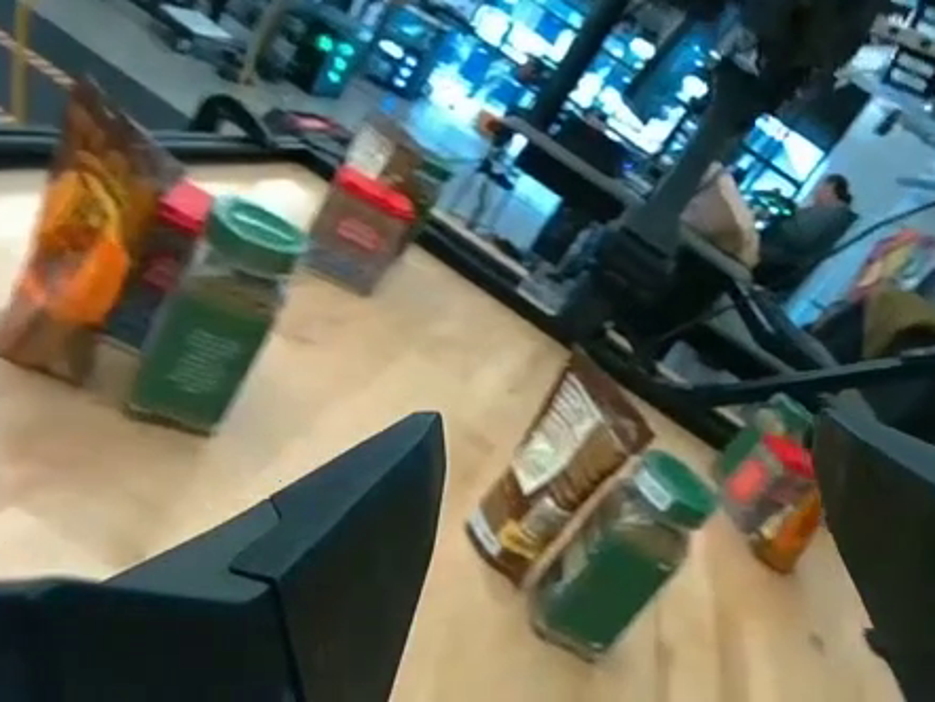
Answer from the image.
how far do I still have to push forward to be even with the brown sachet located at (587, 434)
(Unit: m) about 0.216 m
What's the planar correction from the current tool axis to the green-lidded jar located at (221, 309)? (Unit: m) 0.157 m left and 0.038 m down
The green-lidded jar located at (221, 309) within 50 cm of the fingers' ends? yes
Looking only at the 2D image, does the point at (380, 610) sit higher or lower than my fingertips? lower
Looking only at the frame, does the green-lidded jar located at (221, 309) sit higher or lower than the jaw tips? higher
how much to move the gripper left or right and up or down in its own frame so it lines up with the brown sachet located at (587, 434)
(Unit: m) 0.004 m right and 0.116 m down
